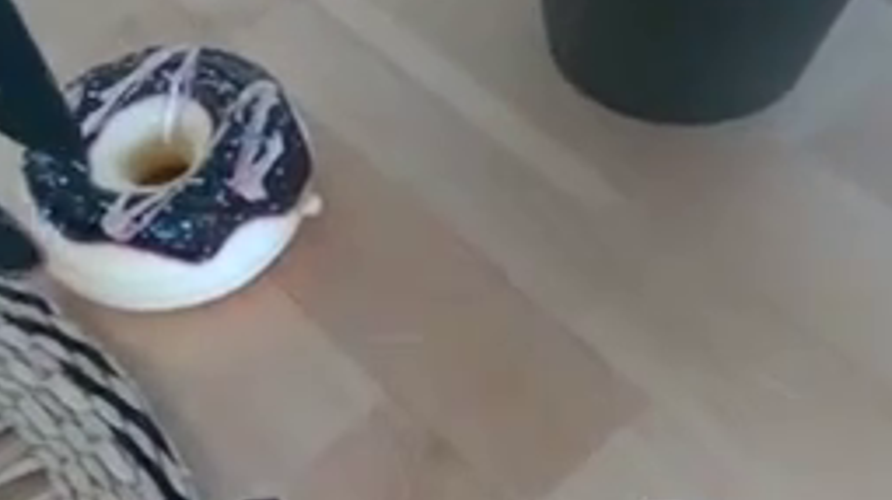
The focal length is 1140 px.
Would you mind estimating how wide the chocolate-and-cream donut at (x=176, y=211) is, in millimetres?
I'd put it at 73 mm.
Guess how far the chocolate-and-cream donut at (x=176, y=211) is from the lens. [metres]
Roughly 0.293 m.
